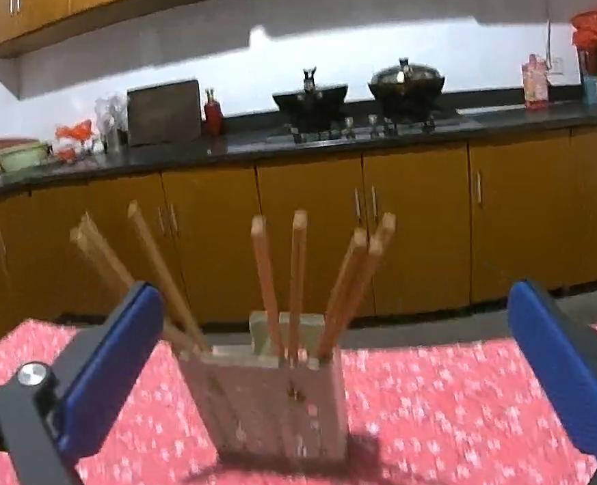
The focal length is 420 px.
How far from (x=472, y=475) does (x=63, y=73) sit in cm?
258.7

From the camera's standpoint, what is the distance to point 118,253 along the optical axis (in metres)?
1.697

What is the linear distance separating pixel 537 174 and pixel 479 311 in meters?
0.606

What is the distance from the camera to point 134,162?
161.1cm

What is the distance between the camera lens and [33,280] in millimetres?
1681

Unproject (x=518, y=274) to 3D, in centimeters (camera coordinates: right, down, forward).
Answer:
(85.1, 15.2, 149.2)

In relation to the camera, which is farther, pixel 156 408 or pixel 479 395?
pixel 156 408

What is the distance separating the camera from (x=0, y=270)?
4.841 ft

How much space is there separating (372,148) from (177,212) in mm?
773

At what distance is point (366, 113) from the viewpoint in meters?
1.892

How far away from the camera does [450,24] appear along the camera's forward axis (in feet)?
5.500

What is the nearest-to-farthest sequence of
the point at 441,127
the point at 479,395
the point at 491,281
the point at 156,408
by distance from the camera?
the point at 479,395
the point at 156,408
the point at 441,127
the point at 491,281

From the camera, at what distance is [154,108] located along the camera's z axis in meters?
1.971

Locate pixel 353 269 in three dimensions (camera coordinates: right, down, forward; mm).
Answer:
(31, 15, 233)

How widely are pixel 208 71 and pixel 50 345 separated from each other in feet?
5.519

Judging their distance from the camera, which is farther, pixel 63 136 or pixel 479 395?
pixel 63 136

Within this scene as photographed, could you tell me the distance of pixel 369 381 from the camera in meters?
0.470

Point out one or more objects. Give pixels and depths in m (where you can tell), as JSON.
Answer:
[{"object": "perforated beige plastic holder", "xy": [273, 404], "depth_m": 0.325}, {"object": "wooden chopsticks", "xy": [297, 279]}]
